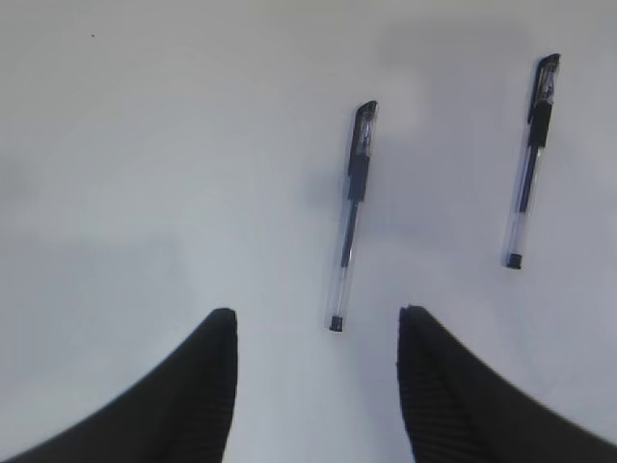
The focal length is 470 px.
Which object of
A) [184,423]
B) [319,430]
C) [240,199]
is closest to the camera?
[184,423]

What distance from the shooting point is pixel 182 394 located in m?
0.08

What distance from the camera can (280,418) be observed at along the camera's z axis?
28.3cm

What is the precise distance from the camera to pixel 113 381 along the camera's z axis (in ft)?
0.93

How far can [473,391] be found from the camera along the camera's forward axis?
80mm

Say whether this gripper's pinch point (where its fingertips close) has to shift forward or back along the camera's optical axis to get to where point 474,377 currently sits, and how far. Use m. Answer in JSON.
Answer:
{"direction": "back", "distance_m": 0.036}

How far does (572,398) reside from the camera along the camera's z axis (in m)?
0.29

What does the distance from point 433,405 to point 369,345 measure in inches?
8.14

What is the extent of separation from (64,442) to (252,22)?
31.2 centimetres

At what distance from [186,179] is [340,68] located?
0.424ft

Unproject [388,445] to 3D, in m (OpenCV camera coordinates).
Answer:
(0.047, 0.135, 0.282)

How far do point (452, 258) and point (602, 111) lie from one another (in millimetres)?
148

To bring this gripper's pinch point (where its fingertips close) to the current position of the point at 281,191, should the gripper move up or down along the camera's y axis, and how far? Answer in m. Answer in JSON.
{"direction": "up", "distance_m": 0.048}

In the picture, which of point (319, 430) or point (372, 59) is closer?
point (319, 430)

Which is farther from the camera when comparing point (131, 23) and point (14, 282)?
point (131, 23)

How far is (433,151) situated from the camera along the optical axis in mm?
318

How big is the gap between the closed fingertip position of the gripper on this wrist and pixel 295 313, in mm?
177

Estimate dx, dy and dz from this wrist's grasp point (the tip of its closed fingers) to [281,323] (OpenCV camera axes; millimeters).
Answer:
(-20, 35, 173)

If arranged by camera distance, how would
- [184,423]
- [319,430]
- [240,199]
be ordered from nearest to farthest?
[184,423], [319,430], [240,199]

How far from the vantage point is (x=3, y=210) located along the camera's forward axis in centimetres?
30.1

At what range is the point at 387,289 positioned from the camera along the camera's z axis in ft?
0.98

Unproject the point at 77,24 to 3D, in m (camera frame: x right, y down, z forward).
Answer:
(-0.158, -0.130, 0.326)

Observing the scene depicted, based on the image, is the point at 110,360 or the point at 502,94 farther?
the point at 502,94

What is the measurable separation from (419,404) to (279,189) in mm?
221

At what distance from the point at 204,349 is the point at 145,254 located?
8.67 inches

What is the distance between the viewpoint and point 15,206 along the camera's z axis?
0.990 feet

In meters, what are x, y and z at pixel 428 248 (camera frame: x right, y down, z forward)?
(0.077, 0.021, 0.305)
